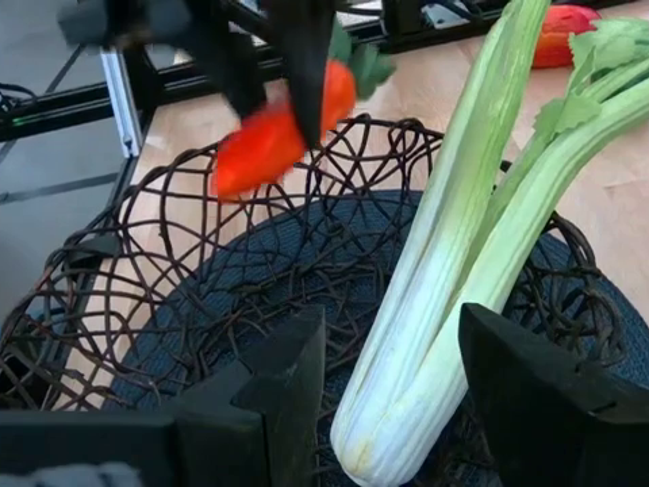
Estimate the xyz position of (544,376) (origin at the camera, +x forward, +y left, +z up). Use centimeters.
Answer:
(6.6, -3.4, -2.1)

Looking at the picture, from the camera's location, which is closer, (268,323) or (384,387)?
(384,387)

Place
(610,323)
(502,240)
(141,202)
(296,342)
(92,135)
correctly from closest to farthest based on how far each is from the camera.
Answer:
(296,342) → (610,323) → (502,240) → (141,202) → (92,135)

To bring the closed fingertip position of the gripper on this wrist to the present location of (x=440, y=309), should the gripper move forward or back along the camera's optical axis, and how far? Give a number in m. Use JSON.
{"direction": "forward", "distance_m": 0.105}

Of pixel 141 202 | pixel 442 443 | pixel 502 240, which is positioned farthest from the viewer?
pixel 141 202

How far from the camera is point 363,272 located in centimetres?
34.5

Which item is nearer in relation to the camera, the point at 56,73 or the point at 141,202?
the point at 141,202

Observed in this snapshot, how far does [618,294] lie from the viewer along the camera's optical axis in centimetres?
28.8

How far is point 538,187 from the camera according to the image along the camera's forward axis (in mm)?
205

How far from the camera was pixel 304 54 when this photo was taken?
0.204 metres

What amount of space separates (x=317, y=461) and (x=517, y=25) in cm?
26.6

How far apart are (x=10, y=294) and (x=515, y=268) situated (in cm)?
187.1

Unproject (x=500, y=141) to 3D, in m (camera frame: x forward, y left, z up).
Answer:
(0.215, -0.089, 0.051)

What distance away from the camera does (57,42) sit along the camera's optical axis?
304.3cm

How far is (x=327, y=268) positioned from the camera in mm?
353

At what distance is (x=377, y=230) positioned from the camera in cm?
35.6

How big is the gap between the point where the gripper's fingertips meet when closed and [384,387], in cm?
12.1

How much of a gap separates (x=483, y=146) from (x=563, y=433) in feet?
0.582

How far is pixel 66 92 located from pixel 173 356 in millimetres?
510

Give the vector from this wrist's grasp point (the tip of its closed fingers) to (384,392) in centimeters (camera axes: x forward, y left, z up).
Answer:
(10.8, -1.4, -5.5)

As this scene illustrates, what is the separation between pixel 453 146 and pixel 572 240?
74 mm

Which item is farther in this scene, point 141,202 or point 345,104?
point 141,202

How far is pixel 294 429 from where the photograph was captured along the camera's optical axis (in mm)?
74

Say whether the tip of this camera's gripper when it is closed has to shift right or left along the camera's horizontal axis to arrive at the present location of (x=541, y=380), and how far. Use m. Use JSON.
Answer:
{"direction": "right", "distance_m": 0.017}

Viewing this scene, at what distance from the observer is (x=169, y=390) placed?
30.8cm

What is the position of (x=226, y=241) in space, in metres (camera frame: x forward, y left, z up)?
(0.407, 0.089, 0.002)
